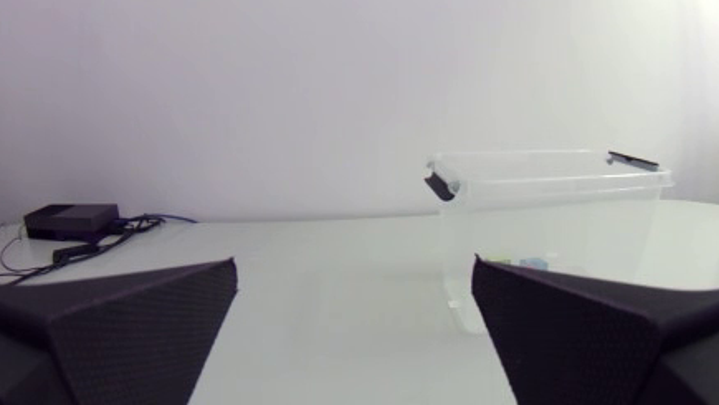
The spot at pixel (430, 275) is at a depth of 54.0 cm.
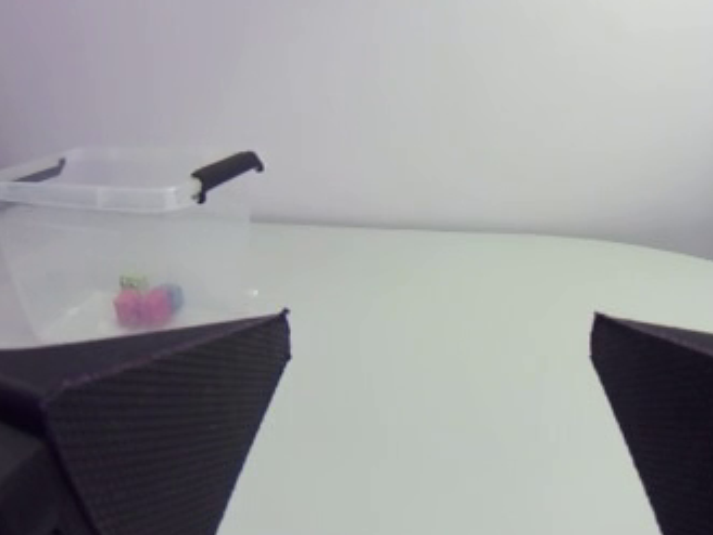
The spot at pixel (499, 219) is at a depth of 77.4 cm.
